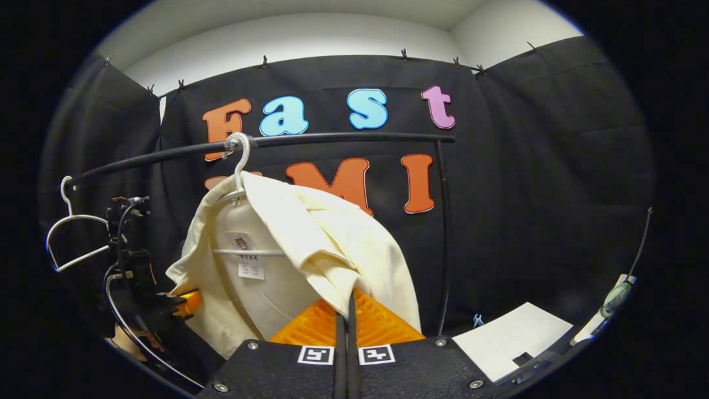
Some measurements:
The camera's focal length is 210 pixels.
(1) depth from camera for the point at column 296, row 126
I need it in centimeters. Just the number.
Solution: 95.4
(2) how far away is the point at column 452, row 95 from the camera in this shot
I need it in centimeters. Just the number.
Solution: 101.3
(3) Depth of the point at column 367, row 75 from the viewer? I need it in centimeters. Just the number.
Solution: 96.5
(4) Quick one: the point at column 440, row 277 or the point at column 241, row 126, which is farther out from the camera?
Solution: point at column 440, row 277
